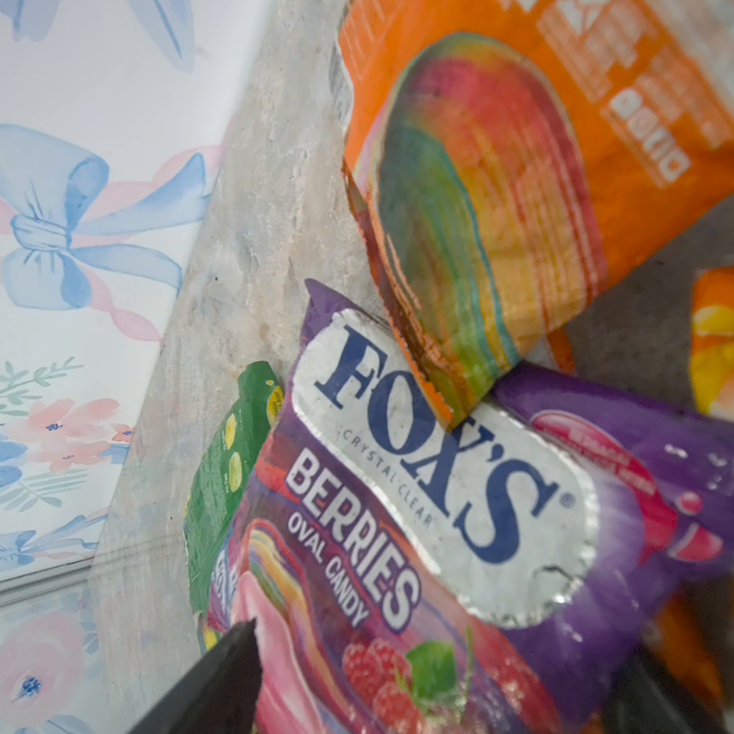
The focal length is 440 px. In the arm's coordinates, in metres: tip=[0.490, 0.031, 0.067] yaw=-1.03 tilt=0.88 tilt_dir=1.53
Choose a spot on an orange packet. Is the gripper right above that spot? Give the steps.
Orange packet: at (546, 122)
Where the gripper would land: (421, 649)
Gap right in the image ~ 0.028 m
Gap up in the image ~ 0.093 m
Image right, in the arm's axes = (cos(yaw), sin(yaw)) = (cos(-1.03), sin(-1.03)) = (0.515, -0.857)
Image up, in the arm's axes = (-sin(yaw), cos(yaw)) = (0.857, 0.515)
Move = gap right * image right + gap up * image up = 0.028 * (0.515, -0.857) + 0.093 * (0.857, 0.515) = (0.094, 0.024) m
New position = tip + move = (0.490, 0.031) + (0.094, 0.024) = (0.584, 0.055) m
Length of the move = sqrt(0.094**2 + 0.024**2) = 0.097 m
Lined up (within 0.02 m)? 0.097 >= 0.02, so no
